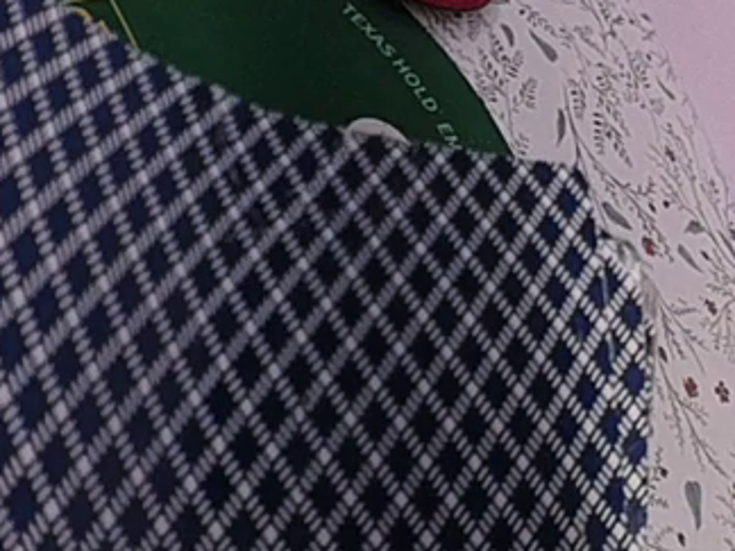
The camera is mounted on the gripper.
**Can you tell if the spot at (717, 413) is more than 0.4 m away from the camera?**
yep

**Need the farther of the spot at (659, 223) and the spot at (586, 3) from the camera.**
The spot at (586, 3) sits farther back.

**Which of these is closer to the viewer: the spot at (361, 82) or the spot at (556, 57)?**
Pretty sure it's the spot at (361, 82).

**If you stretched a string from the spot at (556, 57) straight to the spot at (586, 3), how long would it be in m?**
Close to 0.123 m.

**Say the depth of the spot at (613, 41). Answer in m.**
Somewhere near 0.642 m.

**Distance from camera to the spot at (622, 107): does it exceed 0.37 m?**
yep

**Distance of the spot at (717, 413) relative to the spot at (361, 82) in m?**
It comes to 0.320 m.

